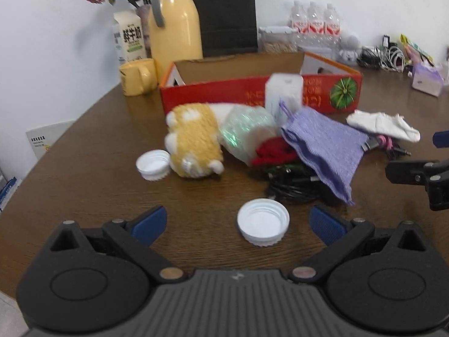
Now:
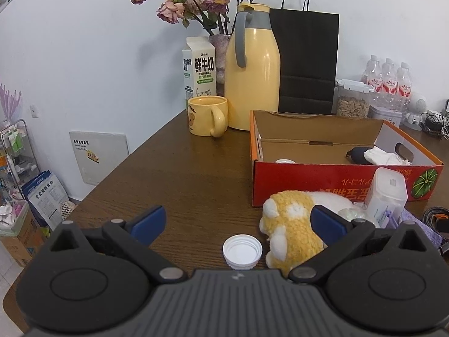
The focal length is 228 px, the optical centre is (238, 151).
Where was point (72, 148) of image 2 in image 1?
[31, 147]
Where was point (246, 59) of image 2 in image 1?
[164, 19]
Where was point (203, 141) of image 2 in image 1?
[136, 100]
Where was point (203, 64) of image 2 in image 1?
[130, 34]
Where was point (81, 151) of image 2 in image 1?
[39, 148]
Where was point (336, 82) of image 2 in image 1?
[258, 28]
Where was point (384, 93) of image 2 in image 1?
[312, 34]
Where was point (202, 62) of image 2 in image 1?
[130, 32]
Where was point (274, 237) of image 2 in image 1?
[168, 138]
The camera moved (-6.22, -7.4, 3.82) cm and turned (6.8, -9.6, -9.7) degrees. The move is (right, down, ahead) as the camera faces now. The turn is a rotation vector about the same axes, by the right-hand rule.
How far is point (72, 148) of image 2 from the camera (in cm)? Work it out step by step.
Same point in image 1: (31, 147)
Lens distortion: too large to triangulate
Depth ≈ 102.6 cm
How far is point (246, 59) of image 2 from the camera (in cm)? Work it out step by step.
Same point in image 1: (164, 19)
Lens distortion: too large to triangulate
Depth ≈ 47.5 cm
